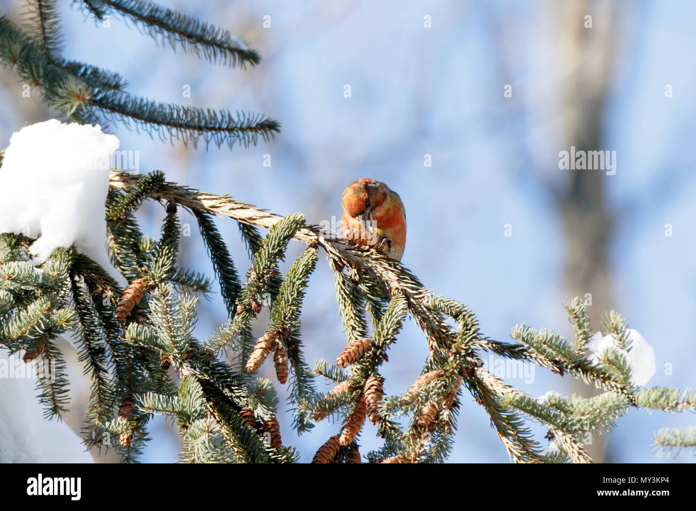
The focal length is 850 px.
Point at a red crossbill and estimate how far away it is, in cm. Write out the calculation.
Position in the image: (373, 217)
Opposite edges: (352, 183), (400, 259)
Size in the image = sqrt((400 - 352)^2 + (259 - 183)^2) = 90 px
Physical size ≈ 9.2 cm
Distance = focal length * physical size / size in the image = 850 * 9.2 / 90 = 86.9 cm
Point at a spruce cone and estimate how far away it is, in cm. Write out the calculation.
Position in the image: (354, 423)
Opposite edges: (343, 445), (364, 396)
Size in the image = sqrt((364 - 343)^2 + (445 - 396)^2) = 53 px
Physical size ≈ 3.9 cm
Distance = focal length * physical size / size in the image = 850 * 3.9 / 53 = 62.5 cm
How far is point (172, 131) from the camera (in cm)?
93.6
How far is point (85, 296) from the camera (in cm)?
76.1
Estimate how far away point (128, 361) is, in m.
0.756
